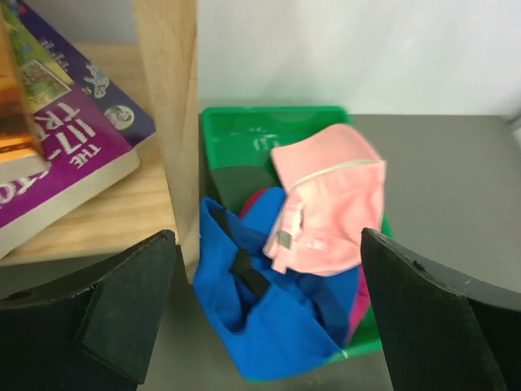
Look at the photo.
Advising a photographer using on-camera flash on two matching objects: which risks being underexposed, the blue cap @ x=269, y=314 or the pink cap @ x=330, y=204?
(A) the pink cap
(B) the blue cap
-> A
Sorting the pink cap @ x=330, y=204 and the blue cap @ x=269, y=314 by pixel row counted from the top, largest first, which ends up first in the list: the pink cap @ x=330, y=204 or the blue cap @ x=269, y=314?
(A) the blue cap
(B) the pink cap
-> A
If the gripper sweeps from the far right of the camera view to the far left, does it pass the pink cap @ x=330, y=204 before or after passing its current position?
(A) before
(B) after
-> A
